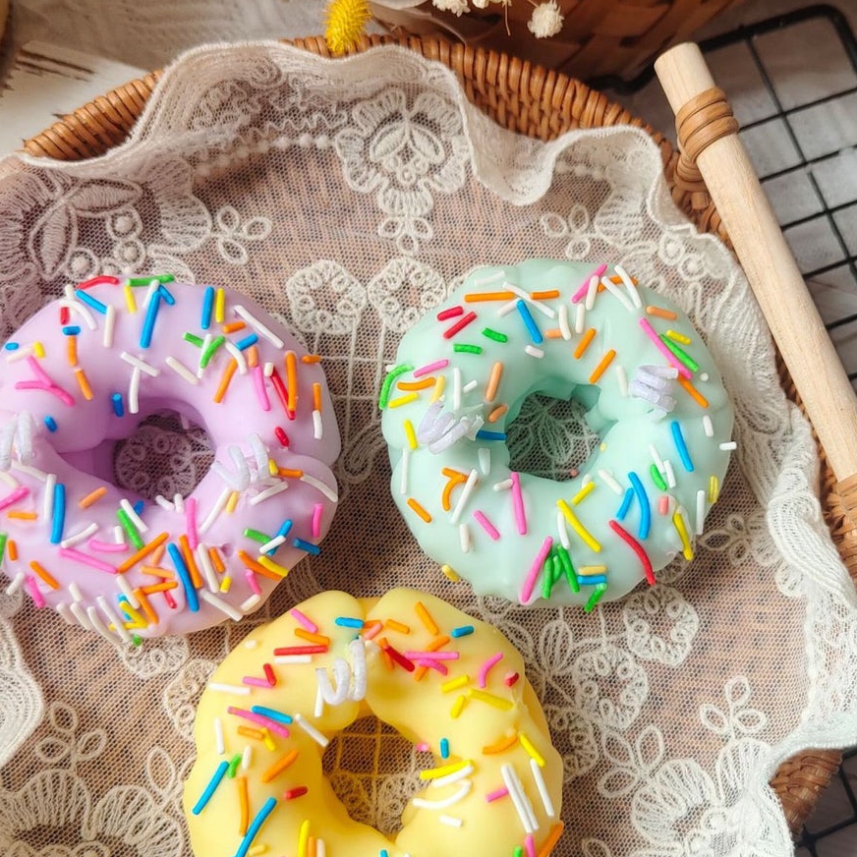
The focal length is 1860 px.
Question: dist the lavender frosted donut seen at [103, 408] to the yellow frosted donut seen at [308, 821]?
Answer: 10.1 centimetres

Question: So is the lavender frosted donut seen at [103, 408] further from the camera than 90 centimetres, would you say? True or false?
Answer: false

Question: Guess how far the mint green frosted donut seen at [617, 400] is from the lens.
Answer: 41.2 centimetres

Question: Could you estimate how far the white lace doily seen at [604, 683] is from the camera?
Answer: 42.4 centimetres

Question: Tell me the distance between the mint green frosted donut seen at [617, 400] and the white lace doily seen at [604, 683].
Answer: 6.5 centimetres

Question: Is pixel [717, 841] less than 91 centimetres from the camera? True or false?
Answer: true

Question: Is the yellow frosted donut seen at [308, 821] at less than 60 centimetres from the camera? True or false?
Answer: true

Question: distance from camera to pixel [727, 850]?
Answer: 40.3 centimetres

